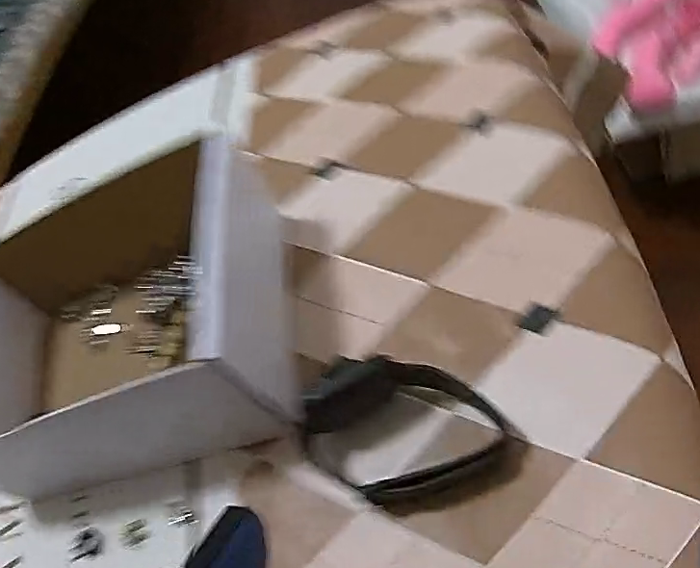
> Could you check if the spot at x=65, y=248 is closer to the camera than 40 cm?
yes
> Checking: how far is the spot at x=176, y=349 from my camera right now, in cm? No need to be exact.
~28 cm
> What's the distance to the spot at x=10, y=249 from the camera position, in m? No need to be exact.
~0.29 m
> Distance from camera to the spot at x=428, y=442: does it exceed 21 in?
no
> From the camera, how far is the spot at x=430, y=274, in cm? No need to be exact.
~26 cm
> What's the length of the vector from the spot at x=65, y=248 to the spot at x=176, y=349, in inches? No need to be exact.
~4 in
